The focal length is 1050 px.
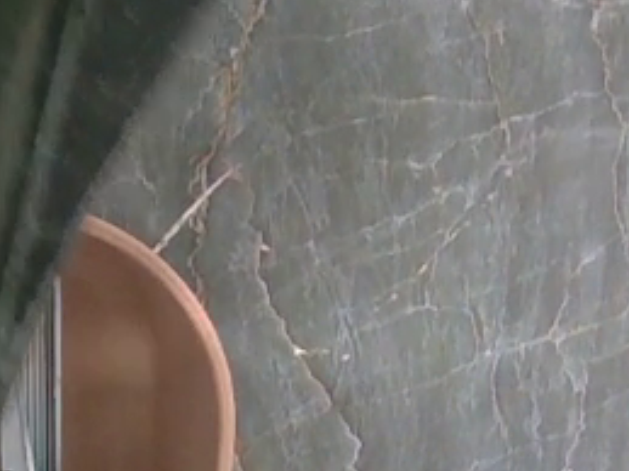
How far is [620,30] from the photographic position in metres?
0.23

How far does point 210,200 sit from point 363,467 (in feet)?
0.22

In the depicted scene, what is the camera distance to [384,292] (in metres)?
0.22

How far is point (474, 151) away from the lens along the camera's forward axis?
222mm

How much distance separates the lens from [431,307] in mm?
224

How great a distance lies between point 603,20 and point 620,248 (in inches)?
1.79

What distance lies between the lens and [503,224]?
22.7 centimetres

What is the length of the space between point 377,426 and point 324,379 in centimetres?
1.6

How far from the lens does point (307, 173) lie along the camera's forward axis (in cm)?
20.9

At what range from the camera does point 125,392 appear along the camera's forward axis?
0.623 ft

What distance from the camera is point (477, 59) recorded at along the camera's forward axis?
219mm

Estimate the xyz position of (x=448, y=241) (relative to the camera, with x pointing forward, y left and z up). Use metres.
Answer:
(0.223, -0.025, -0.002)

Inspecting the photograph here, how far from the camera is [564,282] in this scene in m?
0.23

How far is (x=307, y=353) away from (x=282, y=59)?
0.06 metres

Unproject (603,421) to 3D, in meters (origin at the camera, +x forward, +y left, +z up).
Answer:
(0.244, -0.059, -0.041)

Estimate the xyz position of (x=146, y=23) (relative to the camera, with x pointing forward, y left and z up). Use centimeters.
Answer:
(7.4, 1.2, 1.5)
